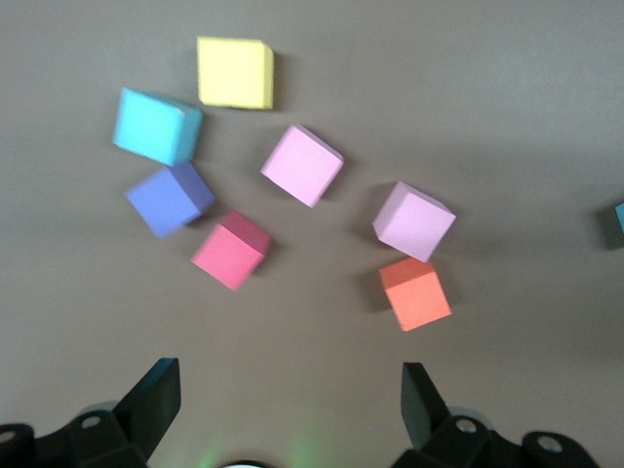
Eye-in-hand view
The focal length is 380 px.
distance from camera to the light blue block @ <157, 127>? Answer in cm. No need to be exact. Around 39 cm.
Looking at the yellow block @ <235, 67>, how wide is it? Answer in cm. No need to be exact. Best guess: 7 cm.
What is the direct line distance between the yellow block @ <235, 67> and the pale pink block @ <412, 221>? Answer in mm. That's roughly 239 mm.
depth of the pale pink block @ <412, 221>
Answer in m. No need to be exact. Depth: 0.41 m.
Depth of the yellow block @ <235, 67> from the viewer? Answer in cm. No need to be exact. 37 cm from the camera.
